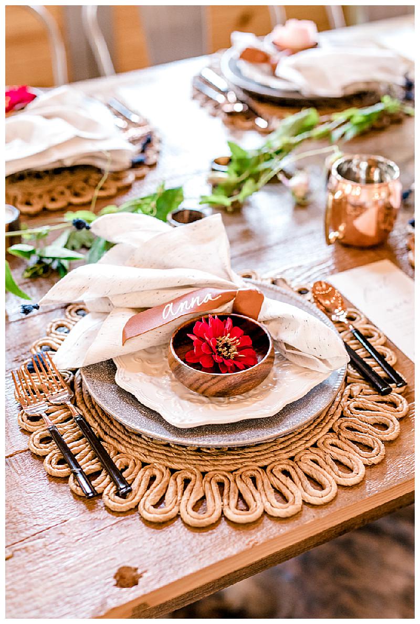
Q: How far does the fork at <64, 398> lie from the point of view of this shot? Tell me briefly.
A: Close to 100.4 cm.
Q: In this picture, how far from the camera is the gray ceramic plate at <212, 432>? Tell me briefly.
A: Close to 94.2 cm.
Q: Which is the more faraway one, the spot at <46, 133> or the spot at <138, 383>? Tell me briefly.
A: The spot at <46, 133>.
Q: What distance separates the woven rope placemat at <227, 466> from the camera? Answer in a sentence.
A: The camera is 93.6 cm from the woven rope placemat at <227, 466>.
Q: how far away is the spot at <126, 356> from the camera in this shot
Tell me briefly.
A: Maybe 101.1 cm.
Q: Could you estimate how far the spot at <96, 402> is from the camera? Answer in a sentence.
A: That's 99.2 cm.
